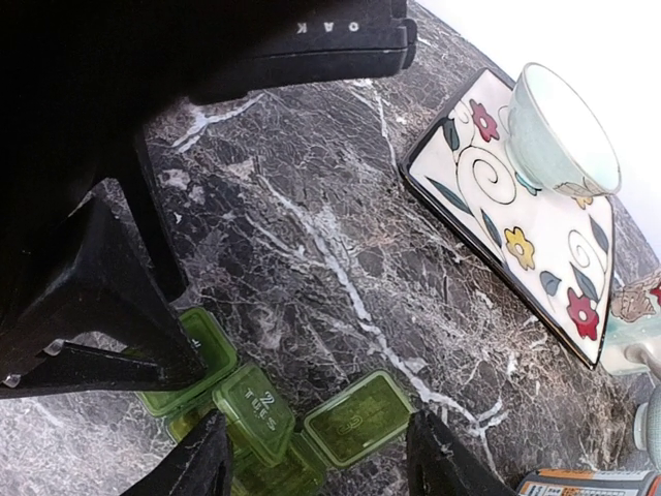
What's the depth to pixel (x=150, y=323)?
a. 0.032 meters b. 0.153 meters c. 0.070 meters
c. 0.070 meters

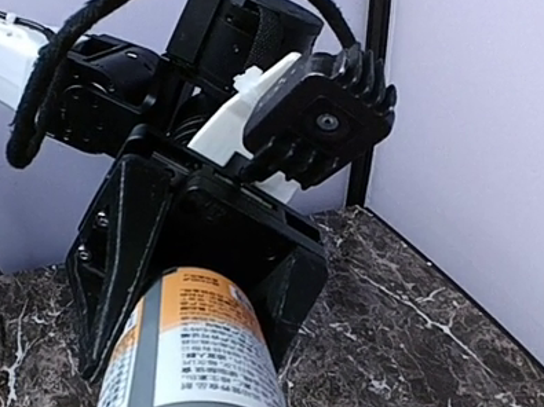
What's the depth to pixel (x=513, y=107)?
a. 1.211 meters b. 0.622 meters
b. 0.622 meters

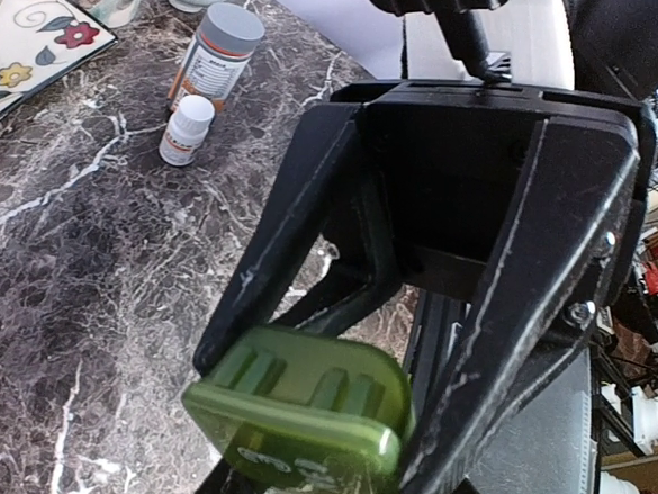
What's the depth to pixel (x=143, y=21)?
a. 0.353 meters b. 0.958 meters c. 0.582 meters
a. 0.353 meters

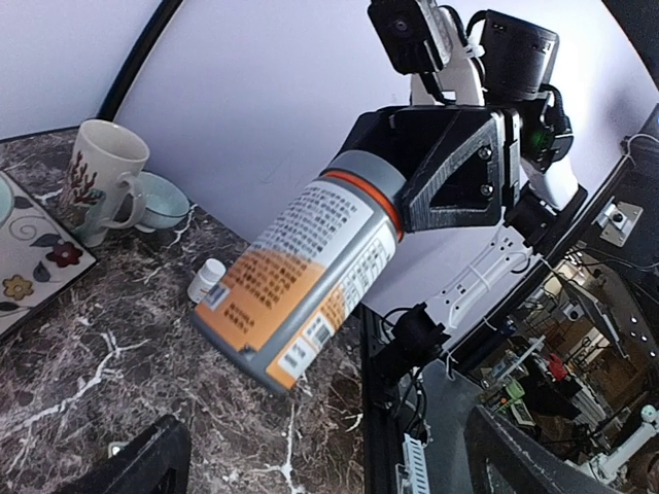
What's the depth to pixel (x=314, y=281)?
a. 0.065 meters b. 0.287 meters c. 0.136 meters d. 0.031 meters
c. 0.136 meters

